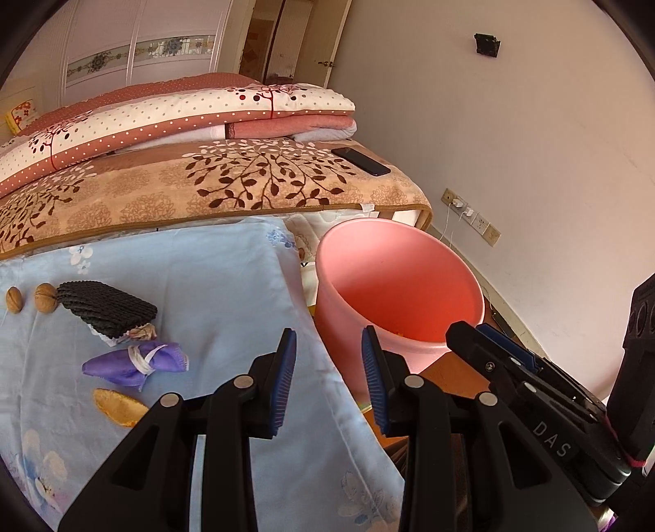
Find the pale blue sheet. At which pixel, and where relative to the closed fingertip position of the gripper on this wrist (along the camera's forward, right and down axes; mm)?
(205, 287), offset (116, -131, -16)

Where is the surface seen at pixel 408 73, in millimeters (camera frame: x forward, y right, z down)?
(1271, 545, -1338)

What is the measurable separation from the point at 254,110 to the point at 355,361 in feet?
1.877

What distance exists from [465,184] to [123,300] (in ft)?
4.761

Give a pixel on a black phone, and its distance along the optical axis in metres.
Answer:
[360, 161], 0.577 metres

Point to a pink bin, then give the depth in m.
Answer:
[399,293], 0.416 m

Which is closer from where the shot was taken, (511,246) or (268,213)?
(268,213)

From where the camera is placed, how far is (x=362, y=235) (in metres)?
0.361

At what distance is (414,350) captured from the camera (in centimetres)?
21.1

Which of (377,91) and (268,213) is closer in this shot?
(268,213)

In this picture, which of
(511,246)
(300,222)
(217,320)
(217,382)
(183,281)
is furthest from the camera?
(511,246)

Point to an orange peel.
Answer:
[119, 402]

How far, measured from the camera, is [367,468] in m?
0.144

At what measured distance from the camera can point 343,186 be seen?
0.492m

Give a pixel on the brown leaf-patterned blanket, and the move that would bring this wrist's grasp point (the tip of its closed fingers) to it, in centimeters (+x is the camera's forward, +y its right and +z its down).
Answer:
(246,184), offset (28.1, -14.5, -18.5)

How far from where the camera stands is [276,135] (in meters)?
0.590

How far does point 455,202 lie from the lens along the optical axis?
120.6cm

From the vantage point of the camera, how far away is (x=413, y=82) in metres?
1.266

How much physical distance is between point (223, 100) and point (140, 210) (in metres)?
0.326

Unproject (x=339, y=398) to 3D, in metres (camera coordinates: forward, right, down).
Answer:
(0.191, 0.010, 0.107)

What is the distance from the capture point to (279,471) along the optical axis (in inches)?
5.41

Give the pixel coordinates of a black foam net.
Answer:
[107,313]

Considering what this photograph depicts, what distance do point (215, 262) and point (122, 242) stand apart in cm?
13.8
